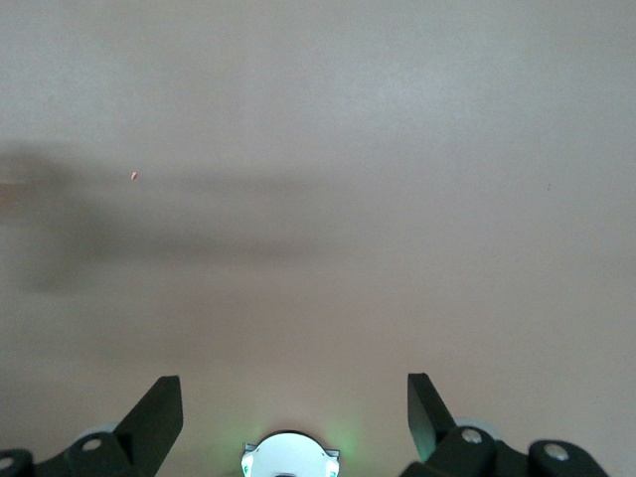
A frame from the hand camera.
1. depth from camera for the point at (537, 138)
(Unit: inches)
22.4in
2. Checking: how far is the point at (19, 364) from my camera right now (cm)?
72.1cm
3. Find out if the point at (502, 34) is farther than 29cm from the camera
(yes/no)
Yes
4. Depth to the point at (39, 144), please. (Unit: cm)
60.1cm
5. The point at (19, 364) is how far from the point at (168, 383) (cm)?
79.7cm
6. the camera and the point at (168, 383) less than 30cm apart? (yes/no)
Yes
